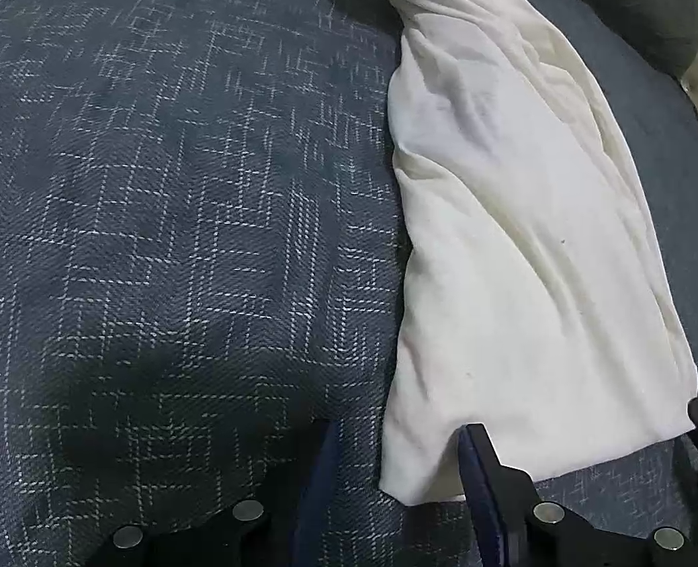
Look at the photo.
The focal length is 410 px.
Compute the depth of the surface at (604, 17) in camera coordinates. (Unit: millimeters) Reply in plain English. From the viewpoint of this photo, the surface at (604, 17) is 628 mm away.
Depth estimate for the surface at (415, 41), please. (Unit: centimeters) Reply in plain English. The surface at (415, 41) appears at a camera distance of 17.2 cm.
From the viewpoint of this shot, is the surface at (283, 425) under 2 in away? No.
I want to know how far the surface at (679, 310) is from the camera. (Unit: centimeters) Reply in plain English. In this image, the depth of the surface at (679, 310) is roughly 26.6 cm.
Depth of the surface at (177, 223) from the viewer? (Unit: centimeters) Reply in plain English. From where the picture was taken, the surface at (177, 223) is about 10.8 cm away.
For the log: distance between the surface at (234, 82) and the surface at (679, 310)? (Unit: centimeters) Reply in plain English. Straight-line distance, the surface at (234, 82) to the surface at (679, 310): 35.9 cm.
